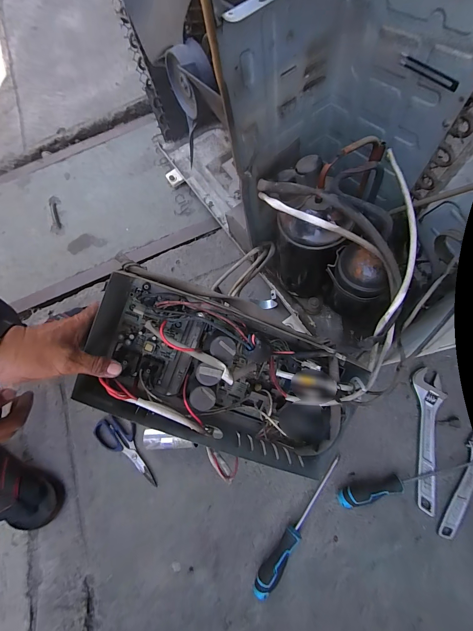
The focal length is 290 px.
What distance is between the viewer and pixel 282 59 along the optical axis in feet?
1.044

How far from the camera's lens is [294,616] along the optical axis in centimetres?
46.9

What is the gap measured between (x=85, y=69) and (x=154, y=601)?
146.0cm

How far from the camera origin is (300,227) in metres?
0.418

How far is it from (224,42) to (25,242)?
2.659 feet

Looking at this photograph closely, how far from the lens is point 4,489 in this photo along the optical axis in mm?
566

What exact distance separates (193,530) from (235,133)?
0.650 meters

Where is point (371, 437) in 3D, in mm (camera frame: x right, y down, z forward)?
(257, 233, 551)

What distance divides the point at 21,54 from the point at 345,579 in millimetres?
1778

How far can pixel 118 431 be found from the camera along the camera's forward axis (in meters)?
0.599

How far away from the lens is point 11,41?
107.1 cm

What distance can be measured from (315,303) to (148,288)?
0.330 m

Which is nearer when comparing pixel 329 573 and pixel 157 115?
pixel 329 573

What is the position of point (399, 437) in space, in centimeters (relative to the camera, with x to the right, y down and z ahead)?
(30.7, 22.9, 54.3)

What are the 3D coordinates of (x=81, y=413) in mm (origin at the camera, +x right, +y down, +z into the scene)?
(-342, 216, 637)

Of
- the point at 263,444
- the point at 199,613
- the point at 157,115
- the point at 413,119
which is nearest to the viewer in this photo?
the point at 413,119

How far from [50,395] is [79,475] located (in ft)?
0.629

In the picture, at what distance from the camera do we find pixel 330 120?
1.418ft

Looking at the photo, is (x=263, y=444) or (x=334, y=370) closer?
(x=334, y=370)

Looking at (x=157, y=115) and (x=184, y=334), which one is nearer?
(x=184, y=334)

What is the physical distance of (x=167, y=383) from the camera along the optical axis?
17.28 inches

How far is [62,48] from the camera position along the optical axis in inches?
40.83

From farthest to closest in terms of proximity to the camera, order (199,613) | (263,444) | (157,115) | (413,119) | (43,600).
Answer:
(157,115)
(43,600)
(199,613)
(263,444)
(413,119)
